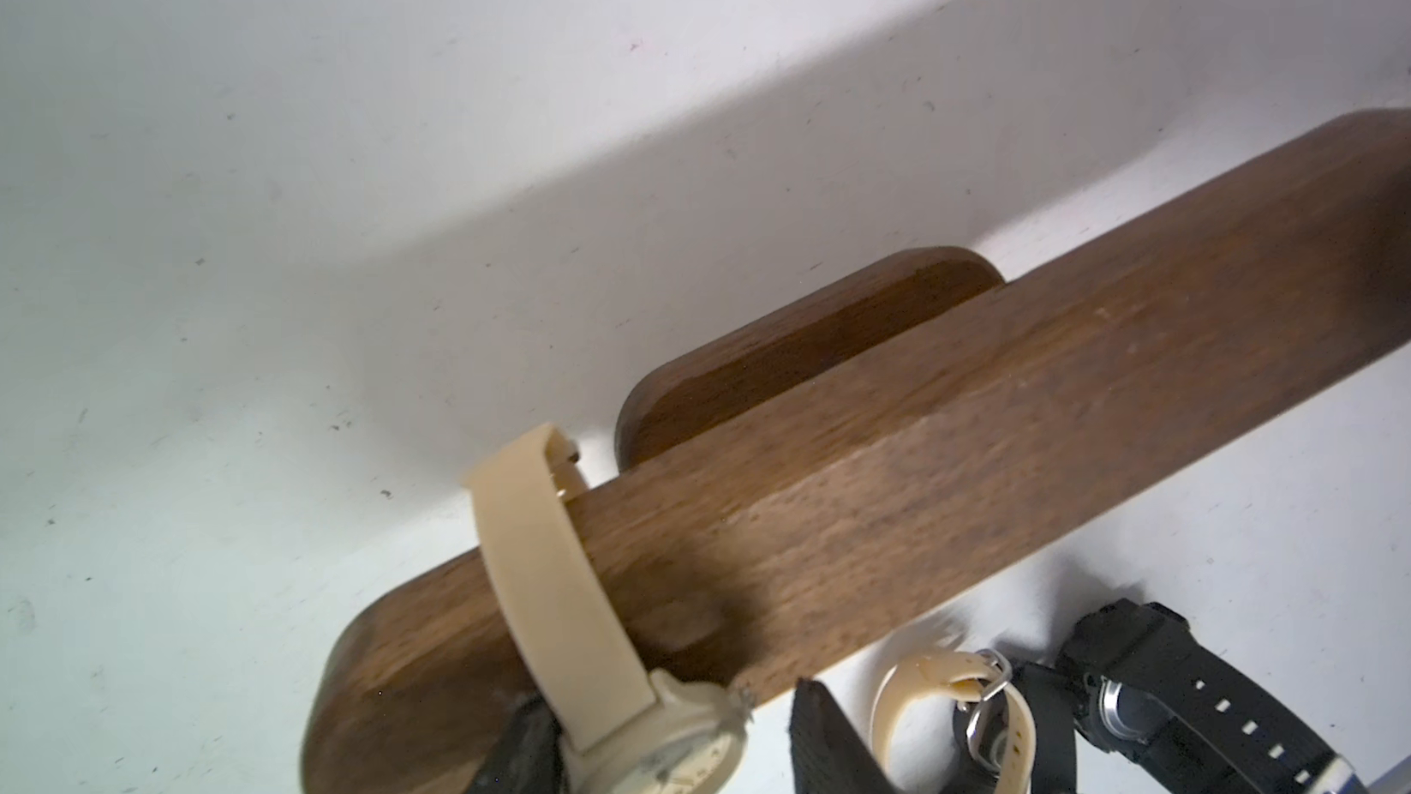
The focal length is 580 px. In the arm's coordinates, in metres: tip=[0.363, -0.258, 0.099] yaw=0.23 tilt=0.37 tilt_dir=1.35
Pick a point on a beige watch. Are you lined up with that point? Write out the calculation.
Beige watch: pixel (654, 760)
Going straight down, the gripper lands at: (684, 713)
Gap right in the picture ≈ -0.006 m
Gap up in the picture ≈ 0.004 m
Picture right, in the arm's axes = (cos(yaw), sin(yaw)) = (cos(0.23), sin(0.23)) = (0.974, 0.228)
Picture up, in the arm's axes = (-sin(yaw), cos(yaw)) = (-0.228, 0.974)
Move = gap right × picture right + gap up × picture up = -0.006 × (0.974, 0.228) + 0.004 × (-0.228, 0.974) = (-0.007, 0.003) m
Target = tip + move = (0.363, -0.258) + (-0.007, 0.003) = (0.356, -0.255) m
Length of the move = √((-0.007)² + 0.003²) = 0.008 m
Lined up (within 0.02 m)? 0.008 < 0.02, so yes
